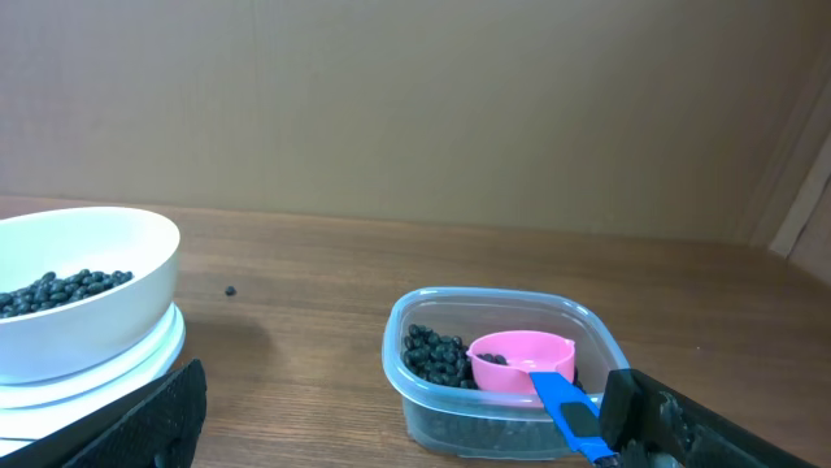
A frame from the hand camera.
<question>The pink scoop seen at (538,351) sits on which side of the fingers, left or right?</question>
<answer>right</answer>
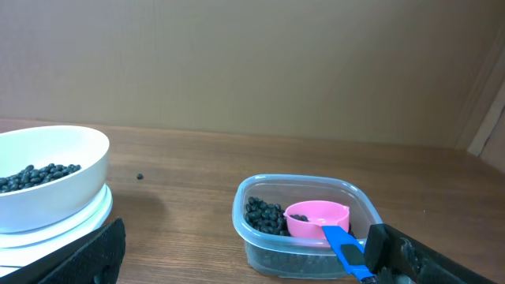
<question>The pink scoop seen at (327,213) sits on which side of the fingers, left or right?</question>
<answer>right</answer>
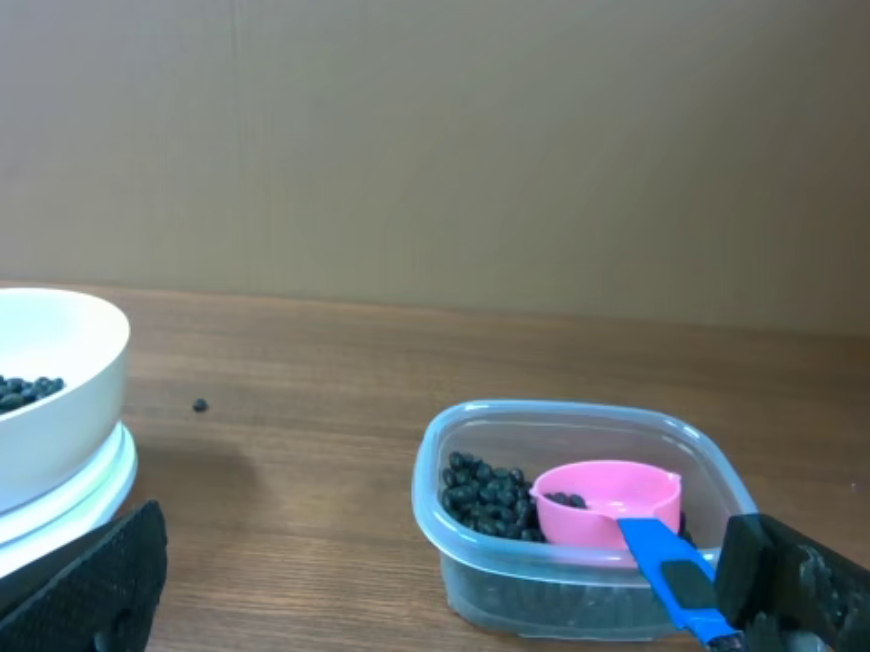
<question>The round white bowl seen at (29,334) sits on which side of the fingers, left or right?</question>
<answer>left</answer>
